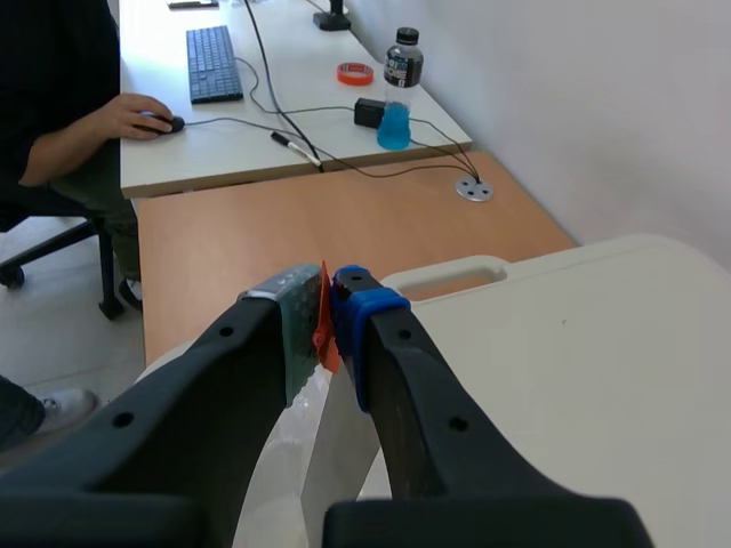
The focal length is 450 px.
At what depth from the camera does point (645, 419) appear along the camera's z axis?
0.317 metres

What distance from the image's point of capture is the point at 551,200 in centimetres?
81.6

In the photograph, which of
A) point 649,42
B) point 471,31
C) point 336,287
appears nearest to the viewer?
point 336,287

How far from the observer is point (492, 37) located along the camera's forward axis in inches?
33.84

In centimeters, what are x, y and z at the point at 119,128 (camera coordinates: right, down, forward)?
(-47.1, -26.5, 82.1)

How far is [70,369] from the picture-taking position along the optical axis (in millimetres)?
1240

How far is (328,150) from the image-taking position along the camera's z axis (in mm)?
879

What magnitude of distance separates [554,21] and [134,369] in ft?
4.279

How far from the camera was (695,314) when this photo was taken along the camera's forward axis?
0.389 m

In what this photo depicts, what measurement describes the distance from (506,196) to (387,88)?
0.304 meters

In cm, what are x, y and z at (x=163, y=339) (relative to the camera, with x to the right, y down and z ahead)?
(-27.0, 8.8, 57.5)

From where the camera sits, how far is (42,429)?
1091 millimetres

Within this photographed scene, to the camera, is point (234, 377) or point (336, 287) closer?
point (234, 377)

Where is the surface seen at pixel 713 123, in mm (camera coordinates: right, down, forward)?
(413, -179, 535)

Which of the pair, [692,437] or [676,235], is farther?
[676,235]

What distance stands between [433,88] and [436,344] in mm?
918

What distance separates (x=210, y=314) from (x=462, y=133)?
65.7 centimetres

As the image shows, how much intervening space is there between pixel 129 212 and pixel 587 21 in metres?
1.042

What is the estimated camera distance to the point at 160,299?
61.5cm

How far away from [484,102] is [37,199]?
0.991 m

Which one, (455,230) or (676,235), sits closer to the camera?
(676,235)

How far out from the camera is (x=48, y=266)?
1475 millimetres

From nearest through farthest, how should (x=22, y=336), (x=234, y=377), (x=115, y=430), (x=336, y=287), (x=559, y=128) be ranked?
(x=115, y=430) → (x=234, y=377) → (x=336, y=287) → (x=559, y=128) → (x=22, y=336)
